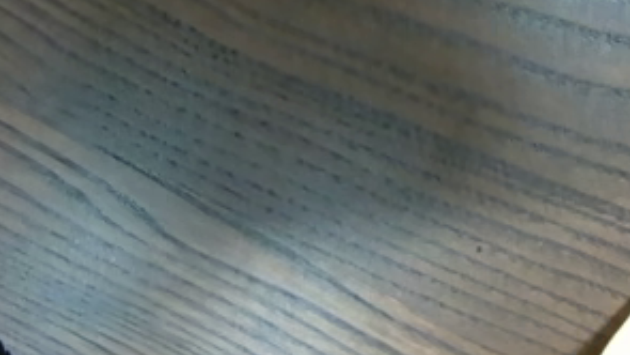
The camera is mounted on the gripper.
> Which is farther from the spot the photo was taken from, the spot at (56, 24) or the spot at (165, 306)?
The spot at (165, 306)
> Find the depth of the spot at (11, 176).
Approximately 18.5cm
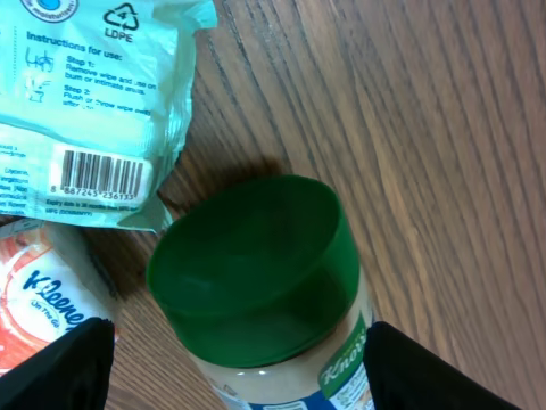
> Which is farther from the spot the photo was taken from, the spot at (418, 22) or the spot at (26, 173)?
The spot at (418, 22)
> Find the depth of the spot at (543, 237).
Approximately 22.1cm
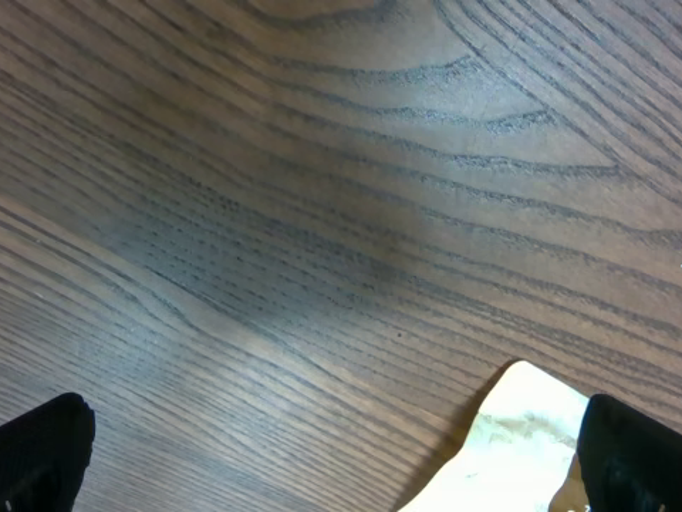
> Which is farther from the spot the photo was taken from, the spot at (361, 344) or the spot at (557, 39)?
The spot at (361, 344)
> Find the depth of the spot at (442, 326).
Approximately 18.5cm
